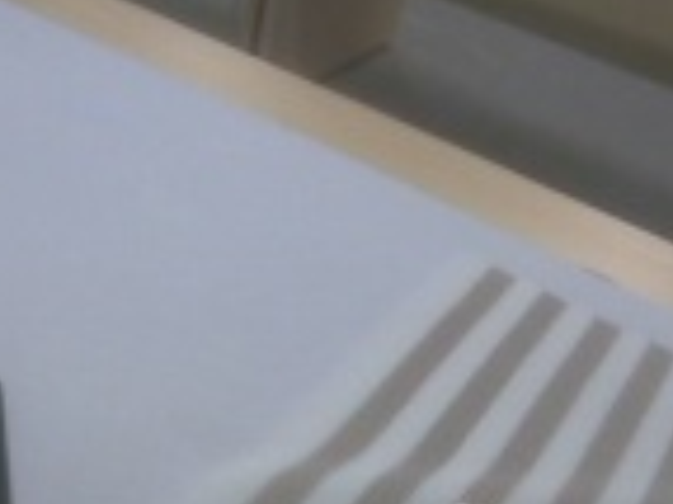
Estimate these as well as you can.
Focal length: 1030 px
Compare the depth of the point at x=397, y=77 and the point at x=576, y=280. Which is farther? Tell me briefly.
Probably the point at x=397, y=77.
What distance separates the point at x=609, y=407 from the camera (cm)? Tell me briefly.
Around 36.2 centimetres.
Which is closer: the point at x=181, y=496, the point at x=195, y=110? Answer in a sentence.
I'd say the point at x=181, y=496.
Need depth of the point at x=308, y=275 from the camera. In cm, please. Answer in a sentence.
I'd estimate 39.2 centimetres.
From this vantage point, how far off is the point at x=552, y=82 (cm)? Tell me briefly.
Around 260.0 centimetres.
